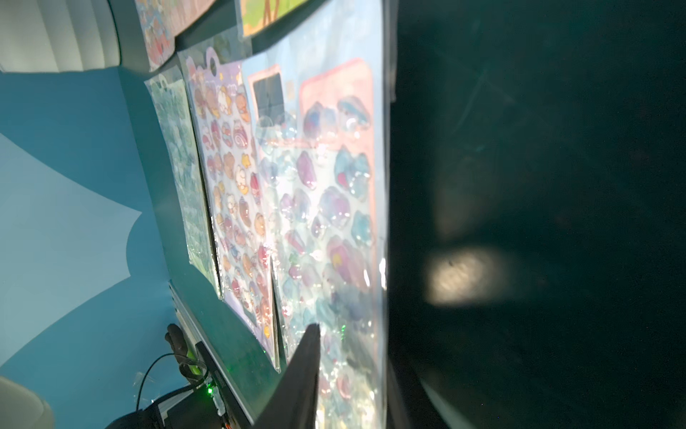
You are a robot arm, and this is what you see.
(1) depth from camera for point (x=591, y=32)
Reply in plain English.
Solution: 4.3 centimetres from the camera.
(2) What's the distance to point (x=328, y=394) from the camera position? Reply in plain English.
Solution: Its depth is about 12.6 centimetres.
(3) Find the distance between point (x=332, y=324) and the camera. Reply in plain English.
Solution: Approximately 11.0 centimetres.
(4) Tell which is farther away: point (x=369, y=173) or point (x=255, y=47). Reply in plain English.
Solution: Looks like point (x=255, y=47).
